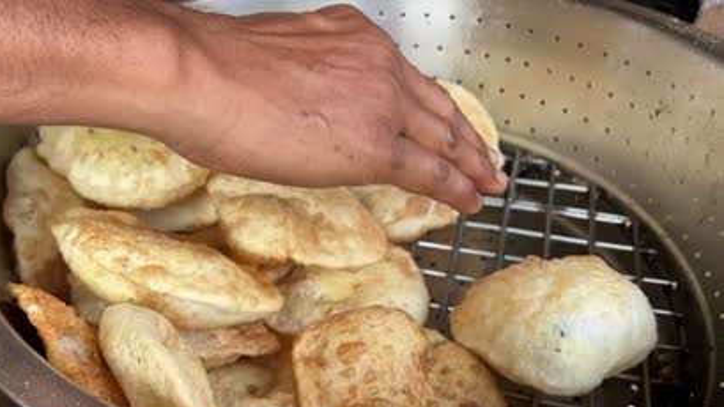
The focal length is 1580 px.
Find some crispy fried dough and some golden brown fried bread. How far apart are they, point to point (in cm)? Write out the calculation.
Crispy fried dough: at (556, 322), depth ~ 75.4 cm
Golden brown fried bread: at (161, 273), depth ~ 73.2 cm
Gap in the image plane ~ 18.8 cm
Depth gap = 75.4 - 73.2 = 2.2 cm
Total distance = sqrt(gap in the image plane**2 + depth gap**2) = sqrt(18.8**2 + 2.2**2) = 18.9 cm
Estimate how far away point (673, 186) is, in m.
0.888
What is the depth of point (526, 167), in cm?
93.4
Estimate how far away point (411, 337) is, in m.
0.742
